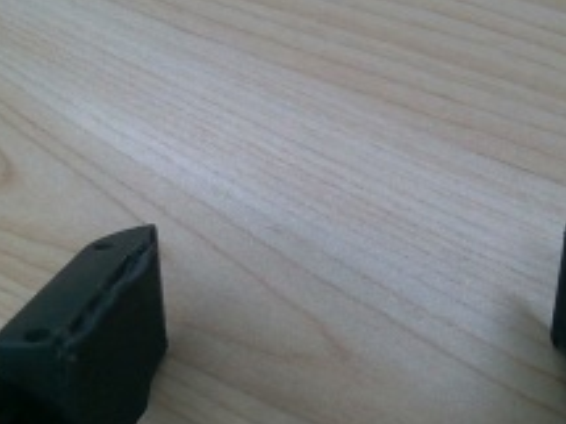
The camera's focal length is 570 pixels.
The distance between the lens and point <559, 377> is 0.099 metres.
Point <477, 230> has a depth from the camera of 0.115 metres.
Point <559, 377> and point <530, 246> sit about 0.026 metres from each other.
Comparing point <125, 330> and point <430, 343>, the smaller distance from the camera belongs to point <125, 330>.
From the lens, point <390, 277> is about 0.111 metres away.
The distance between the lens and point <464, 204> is 0.118 metres.
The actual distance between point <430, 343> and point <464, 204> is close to 0.032 metres.
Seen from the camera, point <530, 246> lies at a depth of 0.113 metres.
